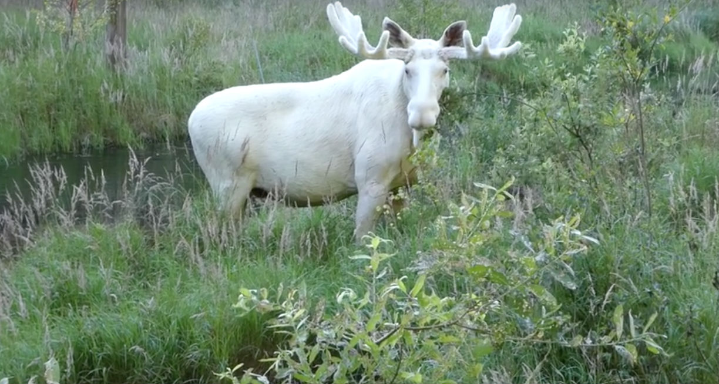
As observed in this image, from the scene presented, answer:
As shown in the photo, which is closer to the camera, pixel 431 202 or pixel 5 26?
pixel 431 202

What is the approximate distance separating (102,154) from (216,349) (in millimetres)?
13455

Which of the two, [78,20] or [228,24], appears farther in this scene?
[228,24]

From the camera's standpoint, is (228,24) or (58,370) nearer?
(58,370)

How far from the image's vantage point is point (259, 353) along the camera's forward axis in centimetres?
1095

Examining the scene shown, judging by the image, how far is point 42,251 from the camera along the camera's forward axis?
13.1 metres

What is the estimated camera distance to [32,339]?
10711mm

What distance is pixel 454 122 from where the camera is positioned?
15016 millimetres

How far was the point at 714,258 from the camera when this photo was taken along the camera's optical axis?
10.9m

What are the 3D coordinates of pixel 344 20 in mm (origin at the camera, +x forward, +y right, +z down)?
(14078, -97, -1109)

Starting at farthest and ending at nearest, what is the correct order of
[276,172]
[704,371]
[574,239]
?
[276,172] > [704,371] > [574,239]

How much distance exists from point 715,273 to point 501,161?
9.03ft

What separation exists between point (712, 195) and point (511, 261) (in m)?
6.89

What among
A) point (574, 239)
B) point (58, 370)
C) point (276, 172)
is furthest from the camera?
point (276, 172)

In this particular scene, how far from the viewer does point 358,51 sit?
43.1ft

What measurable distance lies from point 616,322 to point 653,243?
3852 mm

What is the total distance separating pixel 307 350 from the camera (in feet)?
31.8

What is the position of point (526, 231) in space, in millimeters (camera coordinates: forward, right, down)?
(9961, 763, 178)

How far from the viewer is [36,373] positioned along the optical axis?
10273 millimetres

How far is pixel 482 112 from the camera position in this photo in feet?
61.6

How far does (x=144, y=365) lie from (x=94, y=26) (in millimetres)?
17245

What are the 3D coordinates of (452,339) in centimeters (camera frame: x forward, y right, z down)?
(618, 26, 42)

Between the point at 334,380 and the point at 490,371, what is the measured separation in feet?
9.35
